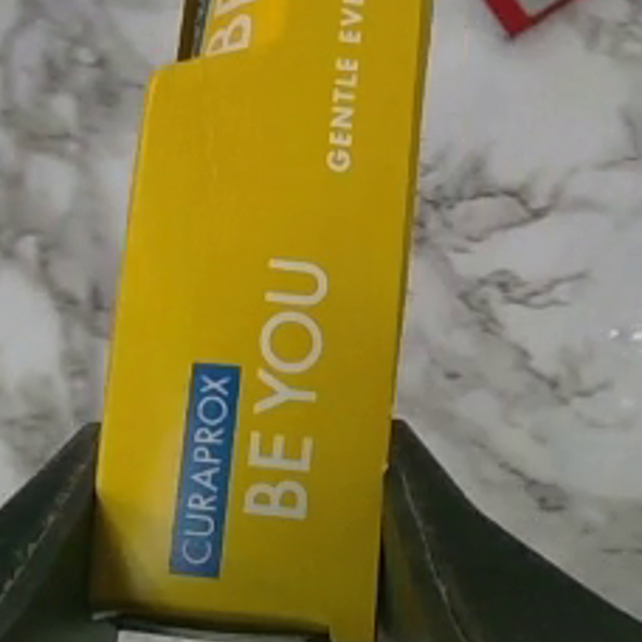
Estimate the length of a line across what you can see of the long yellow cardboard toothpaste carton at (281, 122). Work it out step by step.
True span: about 3.1 cm
Endpoints: (148, 110), (418, 135)
Apparent span = sqrt((418 - 148)^2 + (135 - 110)^2) = 271 px
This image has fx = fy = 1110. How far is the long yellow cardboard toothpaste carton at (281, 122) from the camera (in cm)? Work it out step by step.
Distance from the camera = focal length * true span / apparent span = 1110 * 3.1 / 271 = 12.7 cm
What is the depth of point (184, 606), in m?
0.12
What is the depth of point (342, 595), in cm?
11.5
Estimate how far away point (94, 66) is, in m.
0.46
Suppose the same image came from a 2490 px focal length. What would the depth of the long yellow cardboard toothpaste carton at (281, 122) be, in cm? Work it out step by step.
Distance from the camera = focal length * true span / apparent span = 2490 * 3.1 / 271 = 28.5 cm
